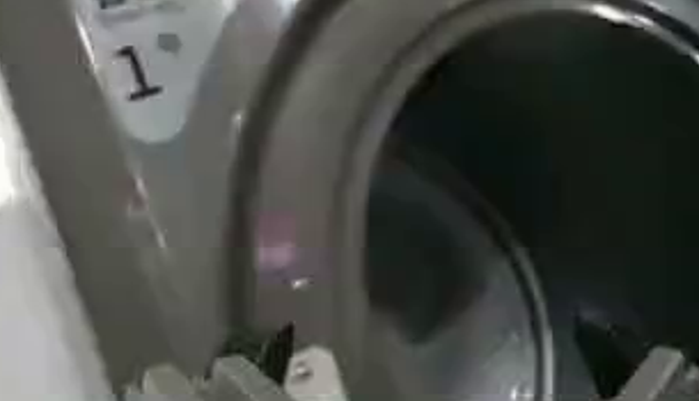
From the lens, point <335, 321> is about 428 mm away.
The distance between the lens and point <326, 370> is 409 mm.
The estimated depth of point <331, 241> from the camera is 441 mm.
